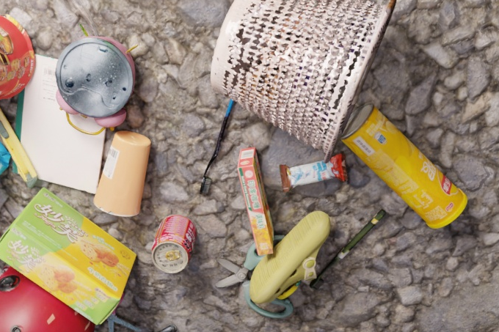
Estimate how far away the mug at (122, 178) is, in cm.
108.3
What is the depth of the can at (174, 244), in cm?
111.9
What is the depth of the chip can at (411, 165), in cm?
101.2
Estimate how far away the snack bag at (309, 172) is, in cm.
106.0
